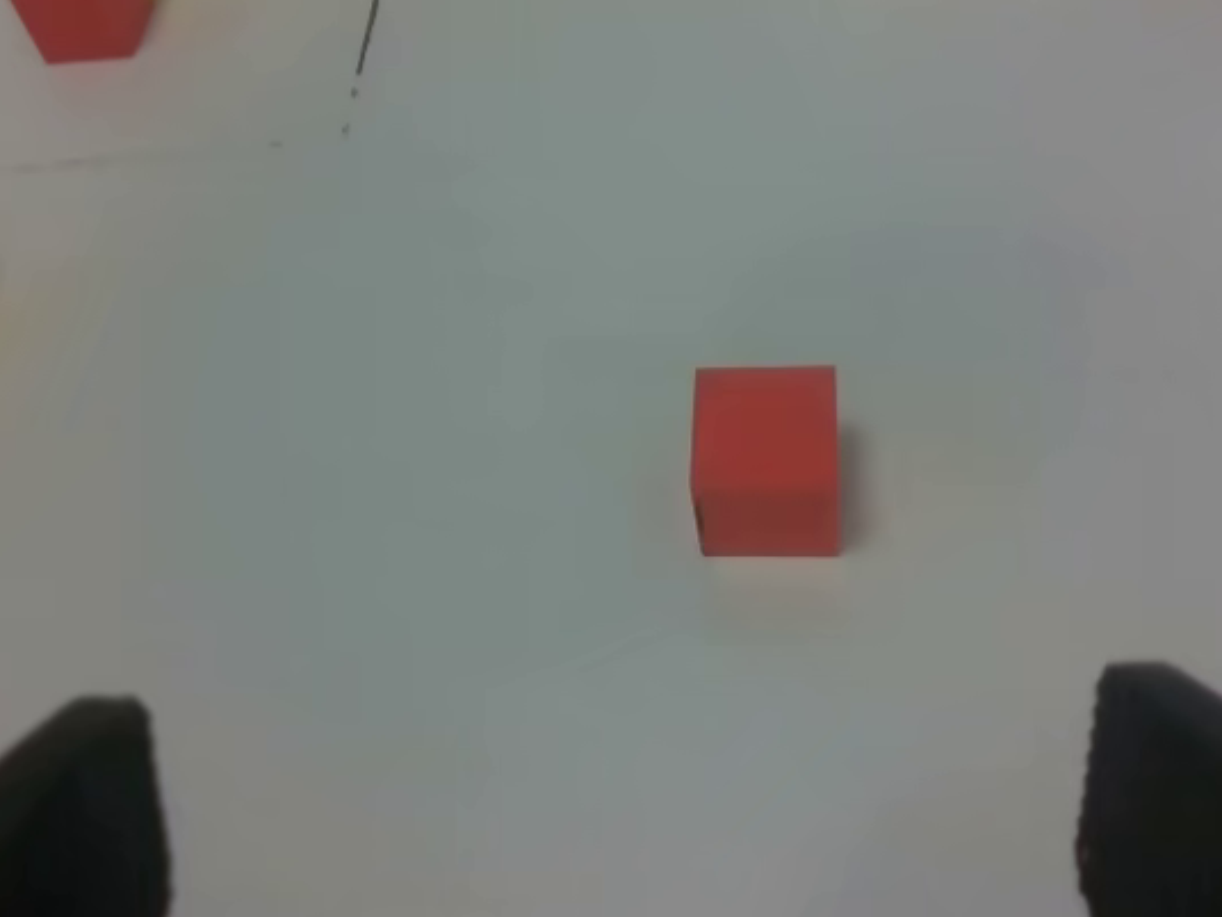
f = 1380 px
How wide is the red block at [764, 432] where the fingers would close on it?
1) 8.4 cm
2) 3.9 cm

2)

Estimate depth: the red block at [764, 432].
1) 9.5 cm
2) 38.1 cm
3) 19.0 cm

2)

